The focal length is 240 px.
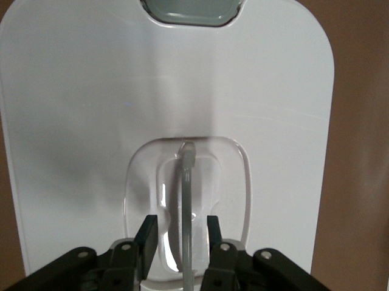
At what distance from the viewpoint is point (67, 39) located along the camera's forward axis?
13.8 cm

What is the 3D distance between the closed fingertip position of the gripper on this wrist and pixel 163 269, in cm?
4.7

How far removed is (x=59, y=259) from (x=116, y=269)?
33mm

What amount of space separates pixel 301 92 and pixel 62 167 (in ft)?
0.583

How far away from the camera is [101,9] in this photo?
0.452ft

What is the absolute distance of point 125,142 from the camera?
160 mm

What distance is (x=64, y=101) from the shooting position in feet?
0.477

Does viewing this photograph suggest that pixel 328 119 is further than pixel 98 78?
Yes

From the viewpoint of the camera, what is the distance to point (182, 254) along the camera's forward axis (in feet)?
0.578

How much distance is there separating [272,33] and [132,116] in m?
0.112

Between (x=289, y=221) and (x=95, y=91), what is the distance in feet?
0.599

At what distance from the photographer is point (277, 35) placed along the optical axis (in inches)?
6.41

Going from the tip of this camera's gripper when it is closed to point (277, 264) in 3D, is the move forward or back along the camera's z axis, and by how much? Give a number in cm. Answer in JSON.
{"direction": "back", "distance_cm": 6.2}

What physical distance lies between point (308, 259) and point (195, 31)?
218 mm

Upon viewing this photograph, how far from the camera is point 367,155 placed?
15.41 inches

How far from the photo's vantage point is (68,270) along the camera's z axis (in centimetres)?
10.0

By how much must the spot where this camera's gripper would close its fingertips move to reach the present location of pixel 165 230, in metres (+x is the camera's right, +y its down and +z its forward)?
(-0.013, 0.001, 0.016)

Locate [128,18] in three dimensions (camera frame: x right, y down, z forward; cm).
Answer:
(-4.1, -7.9, 14.2)

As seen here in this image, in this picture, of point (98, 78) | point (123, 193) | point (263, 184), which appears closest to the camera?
point (98, 78)

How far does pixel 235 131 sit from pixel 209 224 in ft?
0.224

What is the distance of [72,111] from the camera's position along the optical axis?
14.8 cm

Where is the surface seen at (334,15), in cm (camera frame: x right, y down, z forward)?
(19.6, -18.7, 33.0)

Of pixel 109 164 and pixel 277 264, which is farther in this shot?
pixel 109 164

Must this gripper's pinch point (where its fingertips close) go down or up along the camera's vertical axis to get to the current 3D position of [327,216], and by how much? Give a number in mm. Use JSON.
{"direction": "down", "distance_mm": 55}

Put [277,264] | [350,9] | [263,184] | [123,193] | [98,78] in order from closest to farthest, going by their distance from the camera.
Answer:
[277,264] → [98,78] → [123,193] → [263,184] → [350,9]

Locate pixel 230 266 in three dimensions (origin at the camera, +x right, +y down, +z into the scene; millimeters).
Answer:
(15, 52, 103)

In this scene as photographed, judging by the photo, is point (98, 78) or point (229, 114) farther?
point (229, 114)
